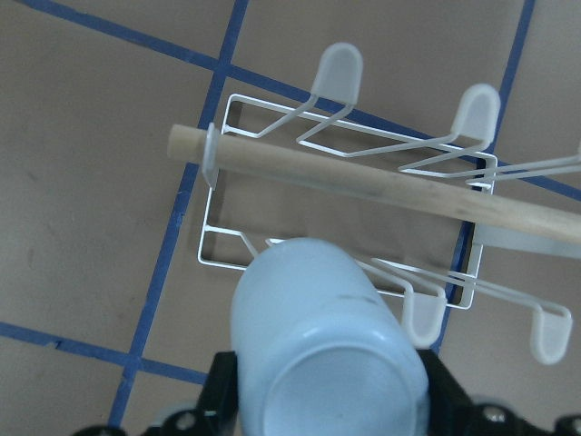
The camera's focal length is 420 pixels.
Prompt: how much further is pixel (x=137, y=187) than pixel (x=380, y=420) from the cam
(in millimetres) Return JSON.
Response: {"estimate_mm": 197}

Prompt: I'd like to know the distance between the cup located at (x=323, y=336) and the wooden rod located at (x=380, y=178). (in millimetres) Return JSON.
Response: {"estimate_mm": 74}

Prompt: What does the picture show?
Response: A gripper holds a pale blue, cup-like object near a white wire rack with a wooden rod across it, on a brown tiled surface.

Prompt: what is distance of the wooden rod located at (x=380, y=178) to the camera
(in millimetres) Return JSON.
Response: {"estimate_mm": 169}

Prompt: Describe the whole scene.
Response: A white wire rack with several hooked arms lies on a brown tiled surface with blue lines between the tiles. A wooden rod runs across the rack. In the foreground, a black gripper holds a rounded, pale blue object that looks like an upside-down cup.

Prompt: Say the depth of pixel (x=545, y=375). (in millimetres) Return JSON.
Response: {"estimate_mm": 375}

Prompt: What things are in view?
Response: A pale blue cup-like object, a wooden rod, a white wire rack with hooks, and parts of a black gripper.

